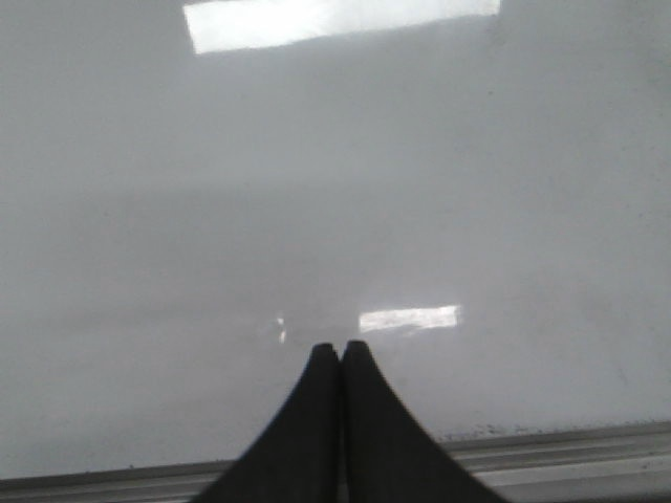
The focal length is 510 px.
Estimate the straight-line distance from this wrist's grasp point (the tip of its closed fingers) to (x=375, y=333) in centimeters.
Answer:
5.4

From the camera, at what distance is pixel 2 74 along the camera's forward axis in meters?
0.16

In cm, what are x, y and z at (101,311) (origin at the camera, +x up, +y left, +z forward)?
(-2.3, 7.7, 16.8)

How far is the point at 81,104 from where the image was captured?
0.17m

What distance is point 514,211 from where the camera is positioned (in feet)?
0.57

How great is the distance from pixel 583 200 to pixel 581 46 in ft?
0.17

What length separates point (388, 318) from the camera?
0.559 feet

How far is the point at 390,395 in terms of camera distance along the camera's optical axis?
0.292ft

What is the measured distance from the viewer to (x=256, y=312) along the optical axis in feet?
0.56

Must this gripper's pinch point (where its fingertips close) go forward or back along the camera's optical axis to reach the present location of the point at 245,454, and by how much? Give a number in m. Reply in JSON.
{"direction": "back", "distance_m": 0.044}

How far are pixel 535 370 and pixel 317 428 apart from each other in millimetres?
112

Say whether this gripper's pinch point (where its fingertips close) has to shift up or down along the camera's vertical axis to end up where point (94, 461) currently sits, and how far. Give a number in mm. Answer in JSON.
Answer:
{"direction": "down", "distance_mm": 37}

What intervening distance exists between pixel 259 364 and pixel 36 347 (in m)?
0.07

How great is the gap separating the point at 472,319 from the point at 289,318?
0.06 meters

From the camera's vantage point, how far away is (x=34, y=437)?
161 mm

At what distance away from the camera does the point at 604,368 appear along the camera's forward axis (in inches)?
6.63

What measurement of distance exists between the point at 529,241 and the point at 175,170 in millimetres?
121

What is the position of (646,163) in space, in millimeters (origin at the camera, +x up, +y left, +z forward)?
(26, -103, 173)

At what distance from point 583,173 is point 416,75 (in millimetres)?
64

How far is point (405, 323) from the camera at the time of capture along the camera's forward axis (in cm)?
17.0

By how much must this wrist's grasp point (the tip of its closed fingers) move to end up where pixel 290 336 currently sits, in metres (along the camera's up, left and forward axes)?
(0.000, 0.017, 0.053)

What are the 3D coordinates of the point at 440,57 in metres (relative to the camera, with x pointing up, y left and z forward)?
(0.061, -0.034, 0.172)
